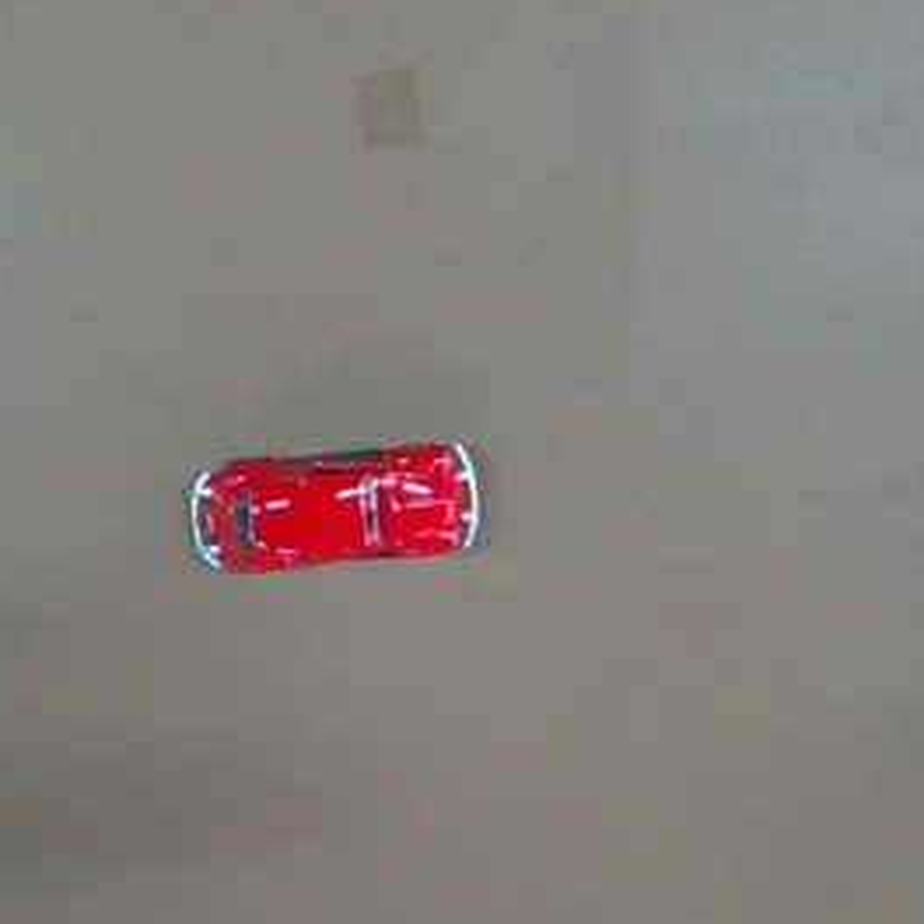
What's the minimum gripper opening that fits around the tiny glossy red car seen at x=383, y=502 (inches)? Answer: roughly 1.7 inches
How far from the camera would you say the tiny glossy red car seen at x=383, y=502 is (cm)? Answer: roughly 54.4 centimeters
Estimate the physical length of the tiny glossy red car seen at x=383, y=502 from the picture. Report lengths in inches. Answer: roughly 4.7 inches
